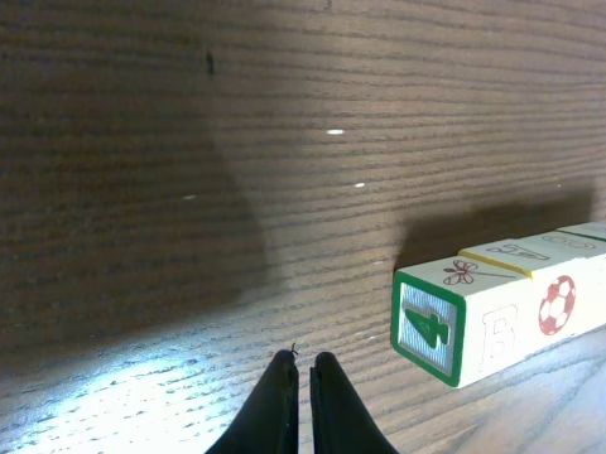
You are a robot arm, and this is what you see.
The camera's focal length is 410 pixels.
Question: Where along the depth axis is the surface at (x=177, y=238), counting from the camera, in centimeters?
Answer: In this image, the depth of the surface at (x=177, y=238) is roughly 10.0 cm.

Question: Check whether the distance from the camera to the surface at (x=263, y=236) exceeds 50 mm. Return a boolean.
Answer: true

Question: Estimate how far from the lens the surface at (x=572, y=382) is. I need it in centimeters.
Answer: The estimated depth of the surface at (x=572, y=382) from the camera is 21.6 cm.

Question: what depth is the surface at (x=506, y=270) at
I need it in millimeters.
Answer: In camera coordinates, the surface at (x=506, y=270) has a depth of 129 mm.

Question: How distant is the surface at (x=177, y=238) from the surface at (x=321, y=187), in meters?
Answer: The actual distance between the surface at (x=321, y=187) and the surface at (x=177, y=238) is close to 0.042 m.

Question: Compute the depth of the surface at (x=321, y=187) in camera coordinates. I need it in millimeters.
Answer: The distance between the lens and the surface at (x=321, y=187) is 117 mm.

